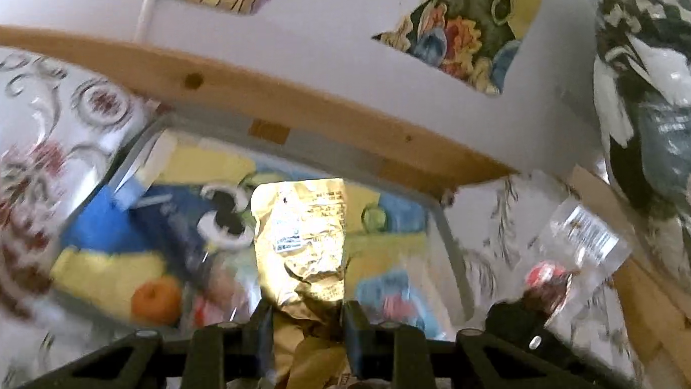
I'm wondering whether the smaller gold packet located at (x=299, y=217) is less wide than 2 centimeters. No
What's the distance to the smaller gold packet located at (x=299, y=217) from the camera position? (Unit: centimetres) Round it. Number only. 15
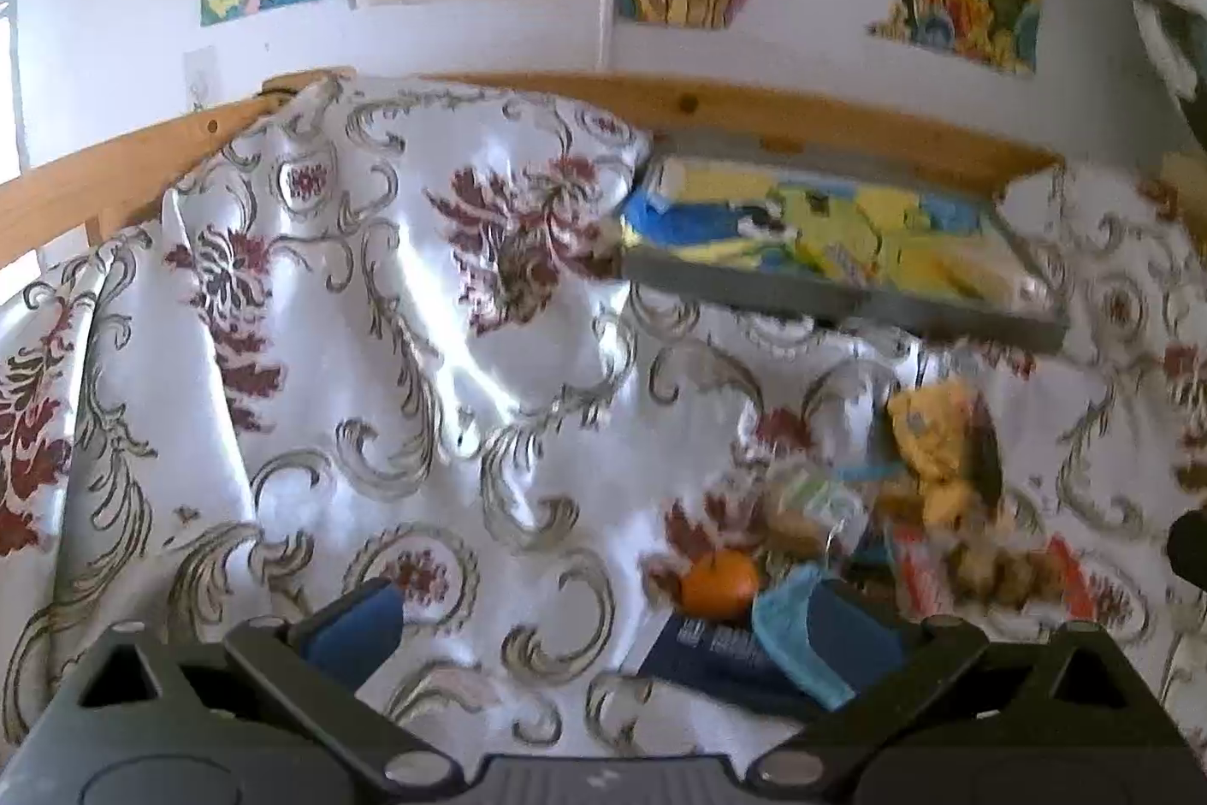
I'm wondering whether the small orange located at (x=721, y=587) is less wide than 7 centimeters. Yes
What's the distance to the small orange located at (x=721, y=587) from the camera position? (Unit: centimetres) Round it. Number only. 29
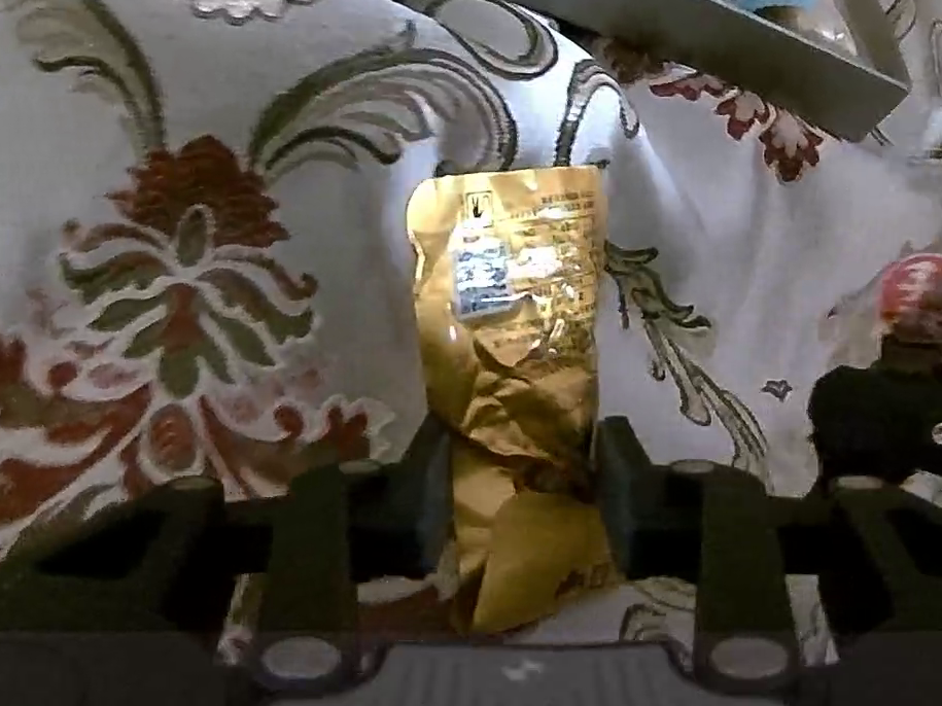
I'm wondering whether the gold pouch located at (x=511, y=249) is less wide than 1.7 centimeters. No
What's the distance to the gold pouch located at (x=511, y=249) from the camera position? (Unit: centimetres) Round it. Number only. 14
